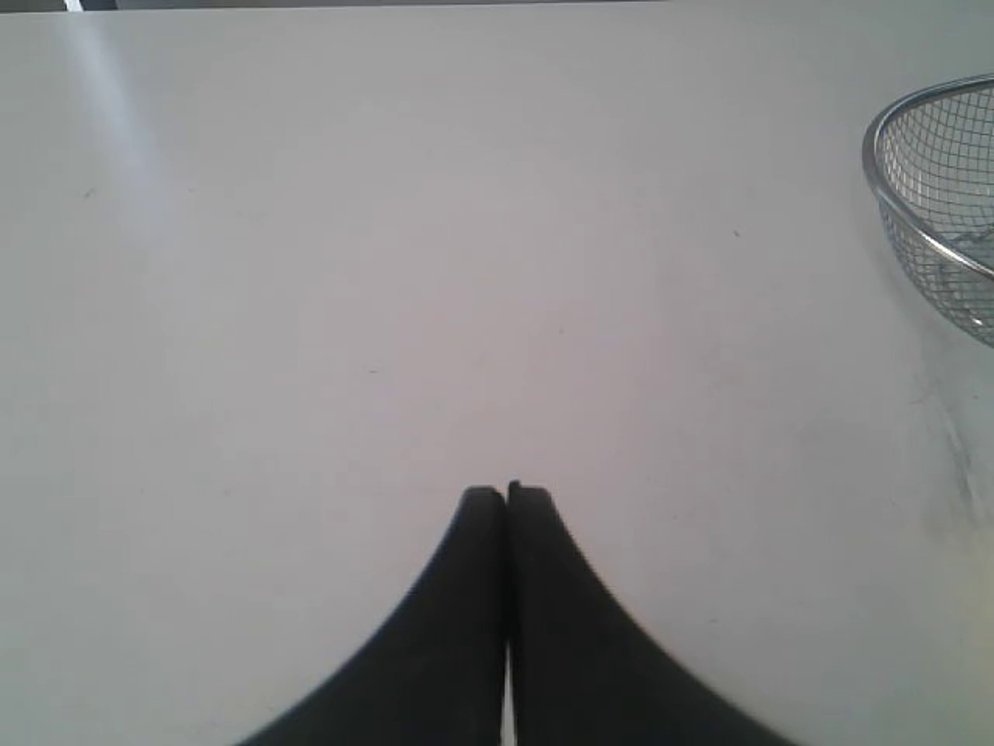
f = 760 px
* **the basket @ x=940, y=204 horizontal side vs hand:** right
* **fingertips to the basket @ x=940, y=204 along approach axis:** 307 mm
